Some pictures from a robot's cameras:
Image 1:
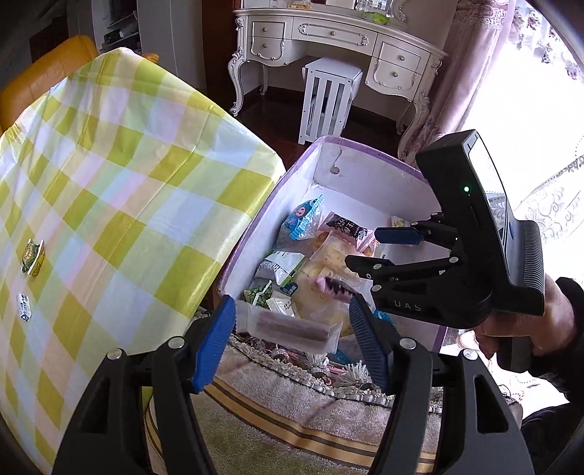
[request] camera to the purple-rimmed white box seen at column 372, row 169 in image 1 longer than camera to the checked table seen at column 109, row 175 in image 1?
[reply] yes
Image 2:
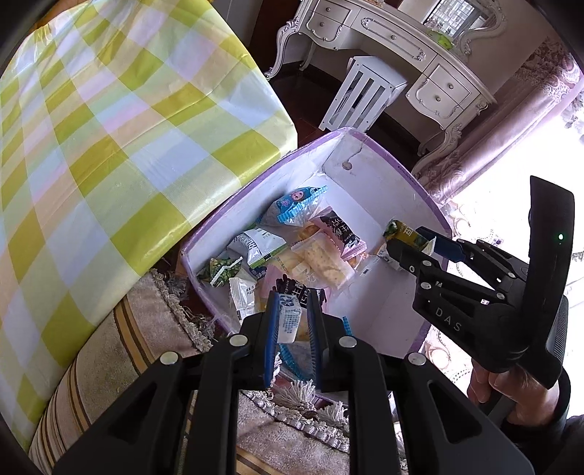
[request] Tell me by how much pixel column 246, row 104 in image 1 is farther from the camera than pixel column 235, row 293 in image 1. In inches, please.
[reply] By about 47.4 inches.
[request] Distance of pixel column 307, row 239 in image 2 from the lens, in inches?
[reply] Roughly 10.9 inches from the viewpoint.
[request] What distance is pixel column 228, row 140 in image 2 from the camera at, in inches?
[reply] I'd estimate 7.6 inches.
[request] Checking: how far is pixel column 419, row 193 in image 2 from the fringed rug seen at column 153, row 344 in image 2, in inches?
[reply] About 14.9 inches.
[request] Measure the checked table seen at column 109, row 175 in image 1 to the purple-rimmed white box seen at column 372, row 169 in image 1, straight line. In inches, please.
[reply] I'd say 16.6 inches.
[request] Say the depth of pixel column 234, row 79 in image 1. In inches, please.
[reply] 44.1 inches, roughly.
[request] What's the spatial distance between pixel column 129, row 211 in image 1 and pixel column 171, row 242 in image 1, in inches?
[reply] About 3.1 inches.
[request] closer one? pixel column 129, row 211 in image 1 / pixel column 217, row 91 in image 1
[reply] Should be pixel column 129, row 211 in image 1.
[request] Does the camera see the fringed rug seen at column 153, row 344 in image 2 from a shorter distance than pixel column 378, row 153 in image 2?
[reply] yes
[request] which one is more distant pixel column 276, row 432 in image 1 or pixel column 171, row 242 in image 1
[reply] The more distant is pixel column 171, row 242 in image 1.
